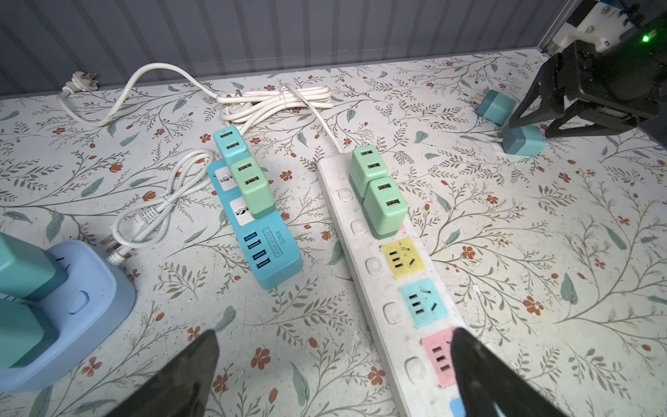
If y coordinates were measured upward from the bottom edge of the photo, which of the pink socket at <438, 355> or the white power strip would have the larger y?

the white power strip

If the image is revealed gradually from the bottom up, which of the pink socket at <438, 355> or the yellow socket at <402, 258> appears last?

the yellow socket

